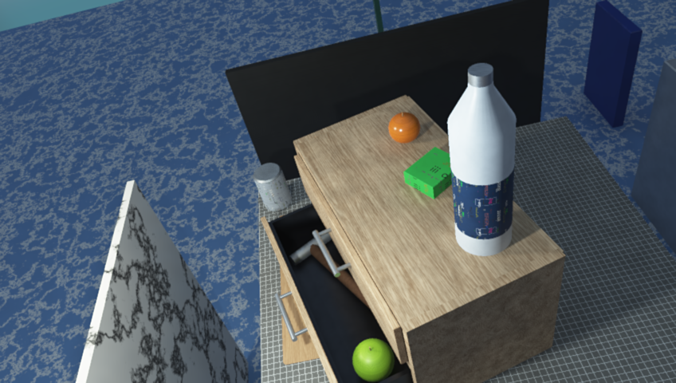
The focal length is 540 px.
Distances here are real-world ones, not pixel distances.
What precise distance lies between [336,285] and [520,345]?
400mm

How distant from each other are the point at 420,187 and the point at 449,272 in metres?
0.19

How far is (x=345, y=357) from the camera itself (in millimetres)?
1046

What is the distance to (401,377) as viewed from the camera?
35.74 inches

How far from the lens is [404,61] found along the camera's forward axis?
148.9 cm

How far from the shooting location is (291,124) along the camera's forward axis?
1.58 metres

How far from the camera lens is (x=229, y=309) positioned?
2311 mm

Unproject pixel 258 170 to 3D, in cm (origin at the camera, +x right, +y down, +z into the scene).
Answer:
(-20.1, -5.3, 136.6)

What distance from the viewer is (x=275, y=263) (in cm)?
127.9

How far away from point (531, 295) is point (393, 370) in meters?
0.31

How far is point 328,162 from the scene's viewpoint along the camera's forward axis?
3.555ft

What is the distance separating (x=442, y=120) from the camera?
64.54 inches

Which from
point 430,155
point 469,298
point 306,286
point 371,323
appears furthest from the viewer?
point 306,286

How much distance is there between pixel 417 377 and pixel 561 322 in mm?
342

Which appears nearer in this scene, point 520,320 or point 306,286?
point 520,320

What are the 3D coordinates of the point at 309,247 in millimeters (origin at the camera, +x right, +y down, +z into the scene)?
(-65, 128, 1234)

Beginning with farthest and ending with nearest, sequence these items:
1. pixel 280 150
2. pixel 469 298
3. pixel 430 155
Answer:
1. pixel 280 150
2. pixel 430 155
3. pixel 469 298

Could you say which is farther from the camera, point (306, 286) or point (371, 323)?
point (306, 286)

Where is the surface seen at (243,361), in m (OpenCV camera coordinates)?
(-0.358, 0.646, 2.048)

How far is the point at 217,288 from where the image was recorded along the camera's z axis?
7.904 ft

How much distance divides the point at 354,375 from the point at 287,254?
35.0 cm

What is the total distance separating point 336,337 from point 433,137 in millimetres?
443
